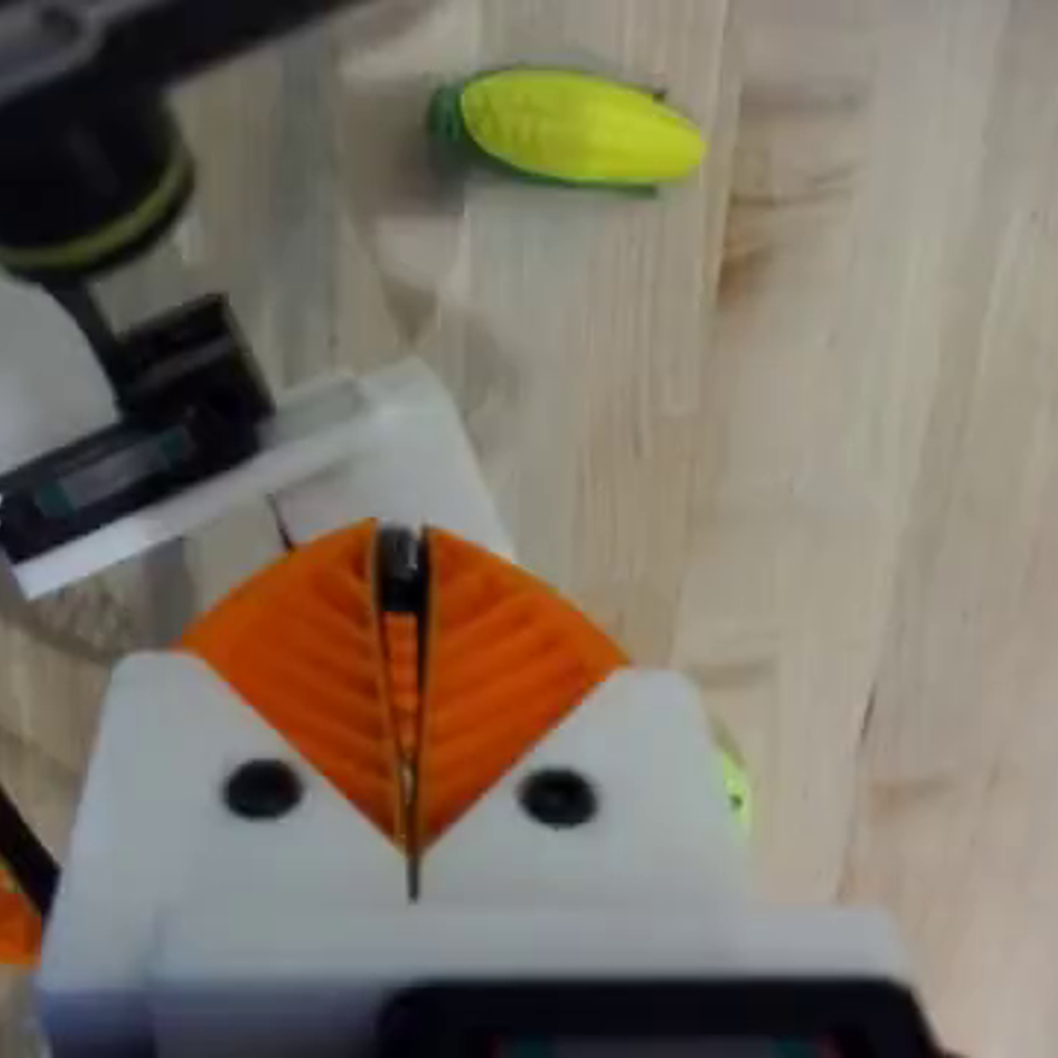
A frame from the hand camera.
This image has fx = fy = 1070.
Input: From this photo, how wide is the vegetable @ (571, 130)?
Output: 3.3 cm
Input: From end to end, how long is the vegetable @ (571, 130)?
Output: 8.8 cm
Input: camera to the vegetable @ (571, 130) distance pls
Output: 33.1 cm
